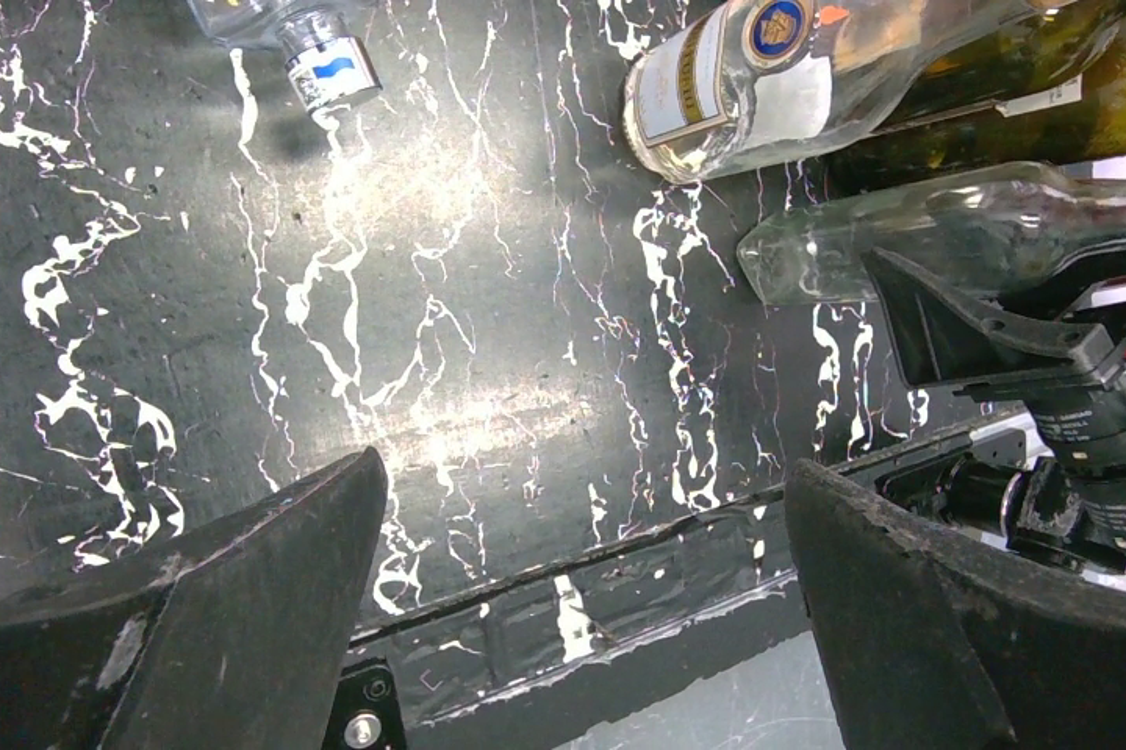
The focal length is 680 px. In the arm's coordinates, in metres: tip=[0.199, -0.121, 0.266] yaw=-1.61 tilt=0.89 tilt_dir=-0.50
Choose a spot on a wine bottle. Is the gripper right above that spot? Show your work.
Wine bottle: at (995, 225)
Spot straight below the gripper: (364, 369)
Gap right in the image ≈ 0.259 m
Gap up in the image ≈ 0.073 m
Image right, in the arm's axes = (cos(yaw), sin(yaw)) = (cos(-1.61), sin(-1.61)) = (-0.039, -0.999)
Image up, in the arm's axes = (-sin(yaw), cos(yaw)) = (0.999, -0.039)
Move = gap right * image right + gap up * image up = 0.259 * (-0.039, -0.999) + 0.073 * (0.999, -0.039) = (0.063, -0.262) m
New position = tip + move = (0.199, -0.121) + (0.063, -0.262) = (0.262, -0.383) m
Length of the move = sqrt(0.063^2 + (-0.262)^2) = 0.269 m
Lined up (within 0.02 m)? 0.269 >= 0.02, so no
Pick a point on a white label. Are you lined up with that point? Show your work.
White label: at (1064, 94)
Spot straight below the gripper: (364, 369)
Gap right in the image ≈ 0.331 m
Gap up in the image ≈ 0.147 m
Image right, in the arm's axes = (cos(yaw), sin(yaw)) = (cos(-1.61), sin(-1.61)) = (-0.039, -0.999)
Image up, in the arm's axes = (-sin(yaw), cos(yaw)) = (0.999, -0.039)
Move = gap right * image right + gap up * image up = 0.331 * (-0.039, -0.999) + 0.147 * (0.999, -0.039) = (0.134, -0.336) m
New position = tip + move = (0.199, -0.121) + (0.134, -0.336) = (0.333, -0.457) m
Length of the move = sqrt(0.134^2 + (-0.336)^2) = 0.362 m
Lined up (within 0.02 m)? 0.362 >= 0.02, so no
